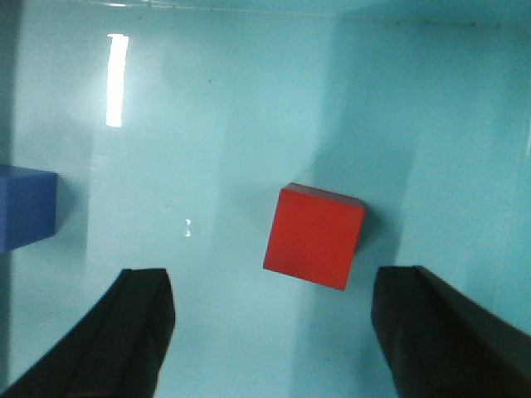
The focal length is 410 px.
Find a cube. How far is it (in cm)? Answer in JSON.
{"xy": [316, 227], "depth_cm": 16.6}
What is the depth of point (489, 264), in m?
0.190
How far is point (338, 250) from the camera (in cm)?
16.6
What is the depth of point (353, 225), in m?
0.164
